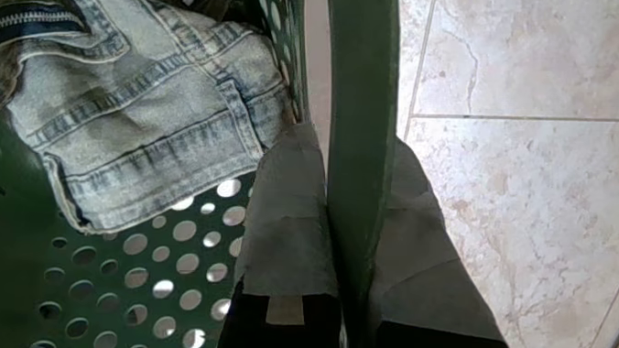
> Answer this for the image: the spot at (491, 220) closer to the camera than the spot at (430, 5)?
no
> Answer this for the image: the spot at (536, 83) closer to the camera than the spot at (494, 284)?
yes
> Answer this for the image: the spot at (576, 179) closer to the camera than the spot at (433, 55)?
no
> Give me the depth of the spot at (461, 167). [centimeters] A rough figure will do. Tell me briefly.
Roughly 67 cm.
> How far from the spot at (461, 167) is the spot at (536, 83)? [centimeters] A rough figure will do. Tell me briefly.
I'd say 12 cm.
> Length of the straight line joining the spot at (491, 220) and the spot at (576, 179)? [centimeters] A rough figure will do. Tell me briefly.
About 11 cm, straight-line.
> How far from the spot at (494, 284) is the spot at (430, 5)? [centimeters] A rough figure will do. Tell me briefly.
They're about 40 cm apart.
